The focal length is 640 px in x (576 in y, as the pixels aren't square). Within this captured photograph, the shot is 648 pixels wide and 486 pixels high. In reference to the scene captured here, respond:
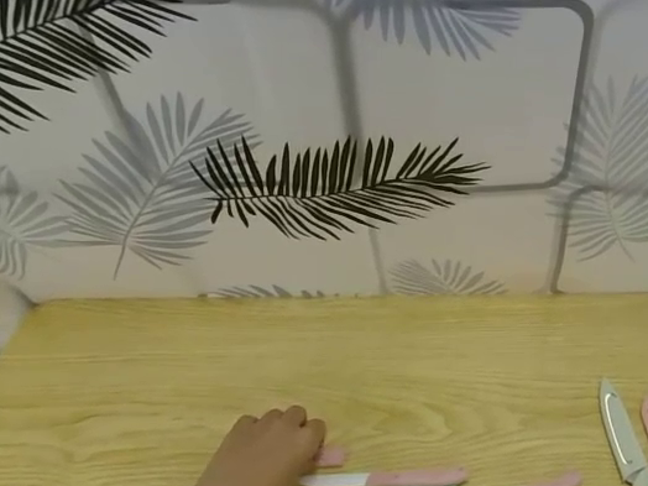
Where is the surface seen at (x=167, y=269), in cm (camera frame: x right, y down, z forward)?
(-15.8, 3.1, 73.8)

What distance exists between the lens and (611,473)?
0.524 meters

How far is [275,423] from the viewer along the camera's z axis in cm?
54.8

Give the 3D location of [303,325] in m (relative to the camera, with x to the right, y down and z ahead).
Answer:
(-0.019, 0.101, 0.732)

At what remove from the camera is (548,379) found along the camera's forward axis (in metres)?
0.622

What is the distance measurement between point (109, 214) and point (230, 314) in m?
0.178

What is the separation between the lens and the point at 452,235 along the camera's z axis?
25.37 inches

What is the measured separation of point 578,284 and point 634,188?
0.562 ft

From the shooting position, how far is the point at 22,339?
776 mm

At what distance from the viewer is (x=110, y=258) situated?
74.1 cm

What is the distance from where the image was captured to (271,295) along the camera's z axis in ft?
2.540

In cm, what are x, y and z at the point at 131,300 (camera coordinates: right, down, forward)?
(-20.9, 7.2, 80.3)

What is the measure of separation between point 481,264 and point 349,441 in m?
0.240

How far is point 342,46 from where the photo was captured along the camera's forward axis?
50.3cm

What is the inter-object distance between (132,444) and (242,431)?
0.503 ft

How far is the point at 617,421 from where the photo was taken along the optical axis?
1.831 ft
